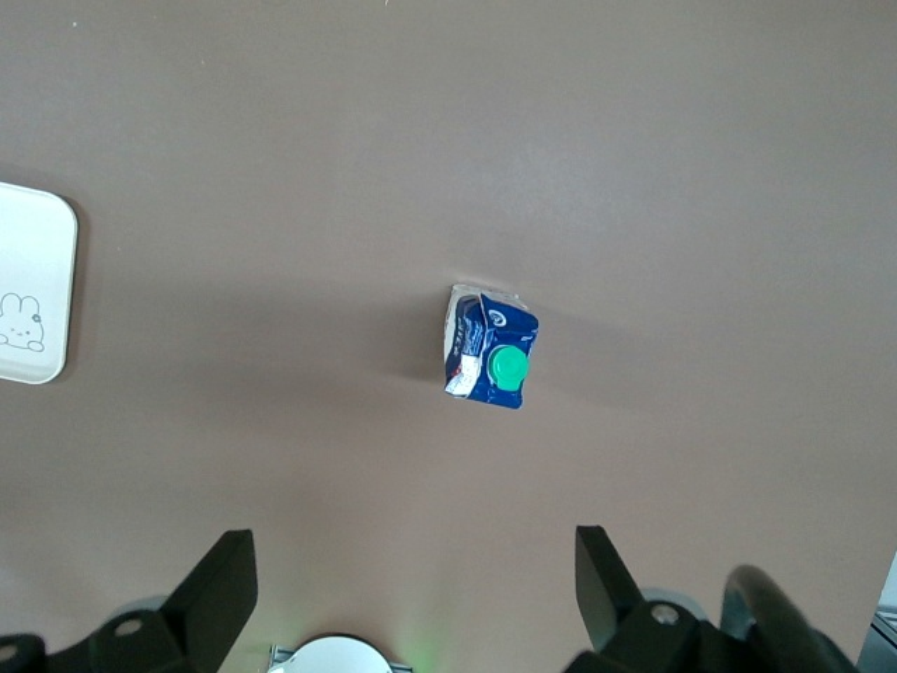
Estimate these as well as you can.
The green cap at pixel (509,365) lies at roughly 43 centimetres from the camera.
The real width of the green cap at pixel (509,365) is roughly 3 centimetres.
